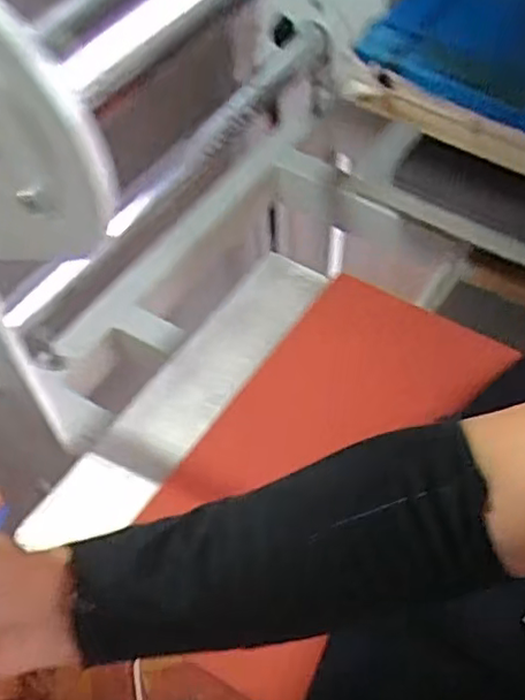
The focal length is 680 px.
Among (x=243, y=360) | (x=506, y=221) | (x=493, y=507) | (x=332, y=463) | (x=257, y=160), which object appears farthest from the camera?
(x=257, y=160)

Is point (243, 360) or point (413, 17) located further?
point (413, 17)

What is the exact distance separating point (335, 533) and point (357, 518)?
0.013 m

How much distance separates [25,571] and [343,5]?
75.9 cm

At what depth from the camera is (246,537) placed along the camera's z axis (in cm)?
32.1

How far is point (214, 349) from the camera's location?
68.4 centimetres

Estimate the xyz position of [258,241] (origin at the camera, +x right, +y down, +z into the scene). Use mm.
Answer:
(-4, -146, 1109)

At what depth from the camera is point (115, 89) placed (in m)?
0.388

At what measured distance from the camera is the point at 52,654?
1.039 feet

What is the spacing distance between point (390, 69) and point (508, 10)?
0.174m

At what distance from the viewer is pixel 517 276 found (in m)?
0.819

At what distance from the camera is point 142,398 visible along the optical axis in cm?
64.1

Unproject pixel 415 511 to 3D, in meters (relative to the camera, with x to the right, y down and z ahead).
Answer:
(0.075, 0.080, 0.320)

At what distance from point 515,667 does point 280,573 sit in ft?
0.807

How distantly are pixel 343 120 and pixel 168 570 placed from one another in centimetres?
88.7

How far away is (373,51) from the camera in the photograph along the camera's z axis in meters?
0.719

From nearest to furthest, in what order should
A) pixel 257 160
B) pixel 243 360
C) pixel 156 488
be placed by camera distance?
pixel 156 488
pixel 243 360
pixel 257 160

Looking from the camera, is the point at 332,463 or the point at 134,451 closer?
the point at 332,463

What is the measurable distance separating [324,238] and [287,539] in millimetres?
789

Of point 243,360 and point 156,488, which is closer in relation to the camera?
point 156,488

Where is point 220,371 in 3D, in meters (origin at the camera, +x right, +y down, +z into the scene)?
(-0.040, 0.028, 0.665)

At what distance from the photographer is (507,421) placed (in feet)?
1.093

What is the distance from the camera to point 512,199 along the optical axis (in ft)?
2.372
